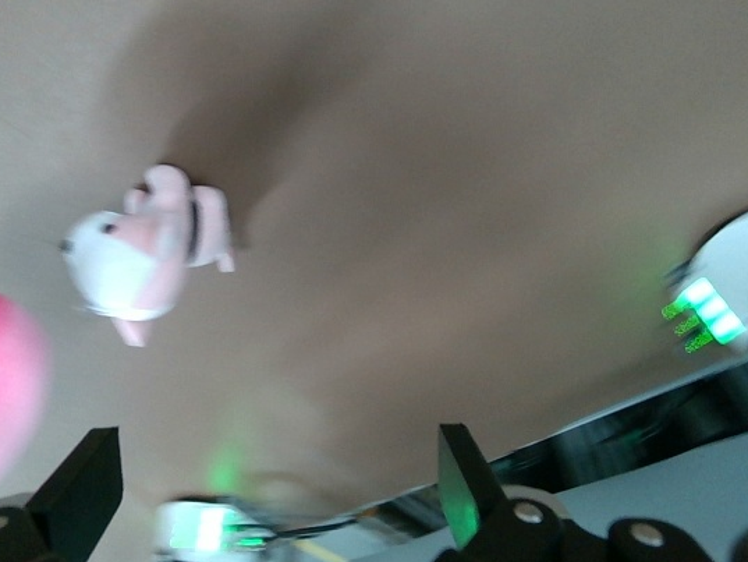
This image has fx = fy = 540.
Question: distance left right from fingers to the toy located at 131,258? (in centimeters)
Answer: 16 cm left.

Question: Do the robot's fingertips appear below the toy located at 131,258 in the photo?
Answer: Yes.

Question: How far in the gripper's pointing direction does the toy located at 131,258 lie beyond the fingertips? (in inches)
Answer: About 13 in.

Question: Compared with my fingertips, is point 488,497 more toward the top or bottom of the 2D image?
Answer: Bottom.

